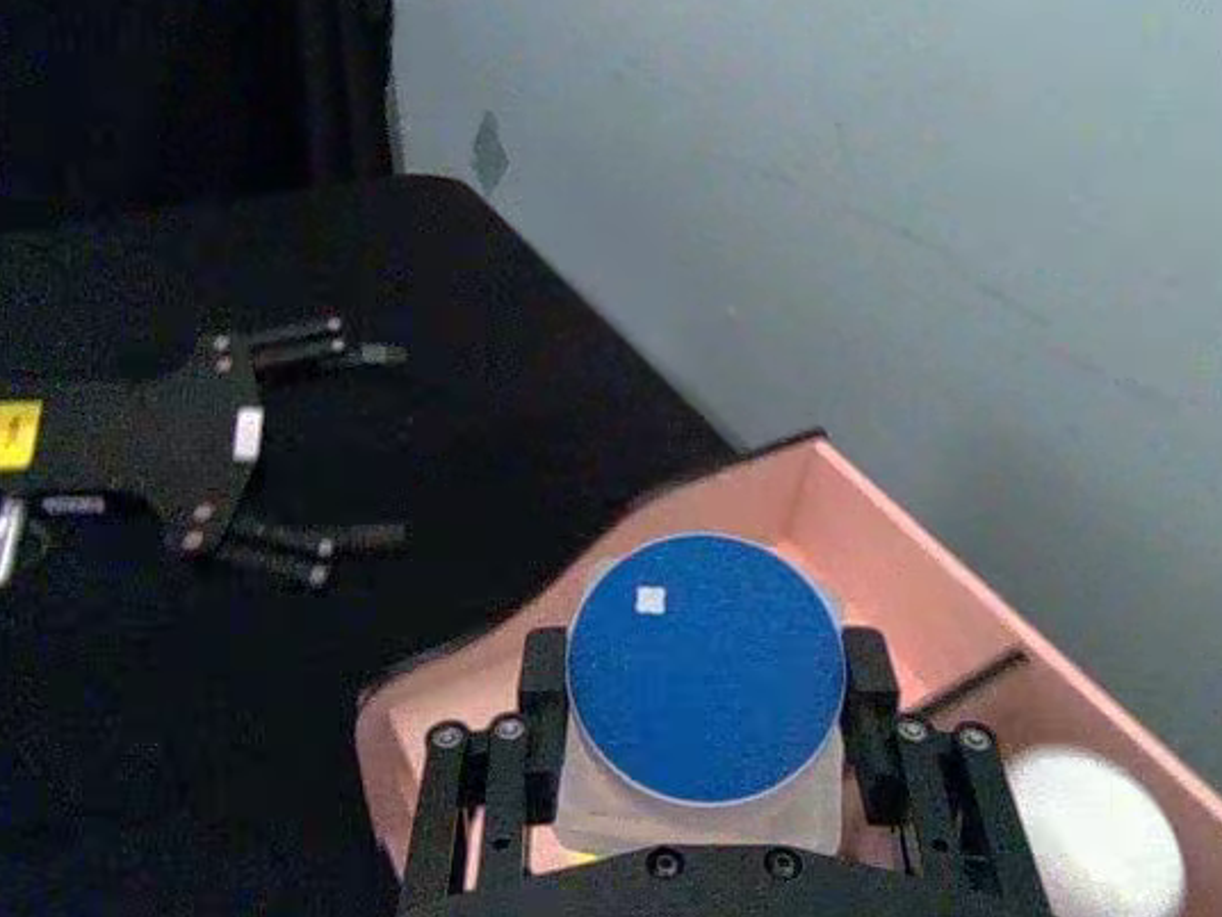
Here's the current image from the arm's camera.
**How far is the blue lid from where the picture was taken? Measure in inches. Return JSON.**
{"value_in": 5.9}

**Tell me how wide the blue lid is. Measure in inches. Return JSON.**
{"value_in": 1.8}

